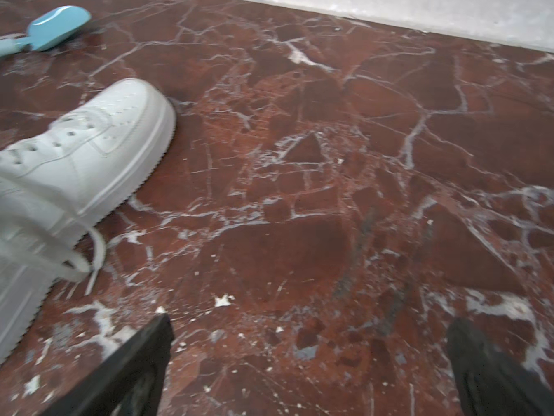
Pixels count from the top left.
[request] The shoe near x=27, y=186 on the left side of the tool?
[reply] Yes
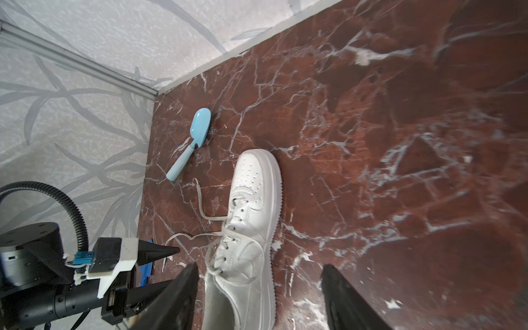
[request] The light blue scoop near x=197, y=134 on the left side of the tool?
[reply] Yes
